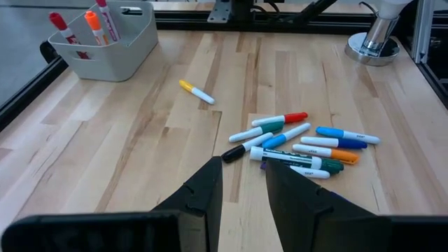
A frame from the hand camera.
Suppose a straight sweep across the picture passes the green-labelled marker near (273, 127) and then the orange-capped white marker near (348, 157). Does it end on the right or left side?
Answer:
right
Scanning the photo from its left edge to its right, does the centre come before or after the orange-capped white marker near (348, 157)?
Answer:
before
